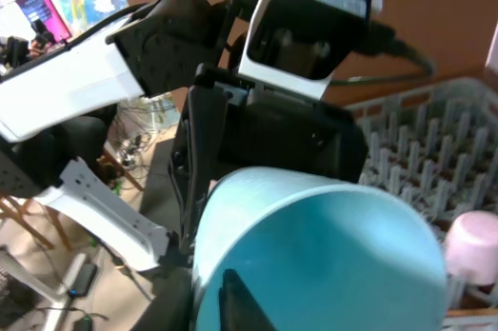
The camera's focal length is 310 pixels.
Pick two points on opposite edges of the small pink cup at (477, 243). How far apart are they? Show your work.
Physical size ≈ 10.8 cm
Opposite edges: (477, 210), (477, 285)
Apparent size = 285 - 210 = 75 px
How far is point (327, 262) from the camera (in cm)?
13.4
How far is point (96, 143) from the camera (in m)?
1.57
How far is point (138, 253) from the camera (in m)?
0.46
